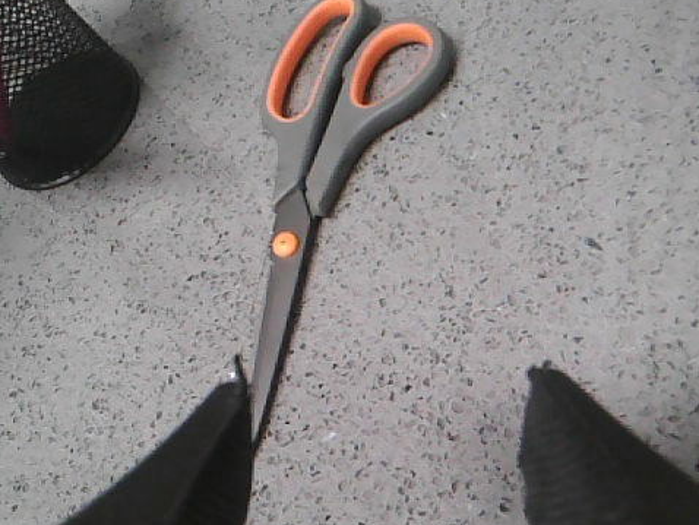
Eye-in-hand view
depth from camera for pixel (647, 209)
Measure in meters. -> Pixel (647, 209) sits about 0.232 m away.
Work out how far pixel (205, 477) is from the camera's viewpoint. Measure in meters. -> 0.088 m, roughly.
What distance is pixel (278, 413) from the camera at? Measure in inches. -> The depth is 9.9 in.
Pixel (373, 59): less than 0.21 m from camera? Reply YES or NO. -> NO
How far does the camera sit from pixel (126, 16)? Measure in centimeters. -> I'd estimate 38.8 cm.
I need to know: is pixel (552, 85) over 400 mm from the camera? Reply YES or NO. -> NO
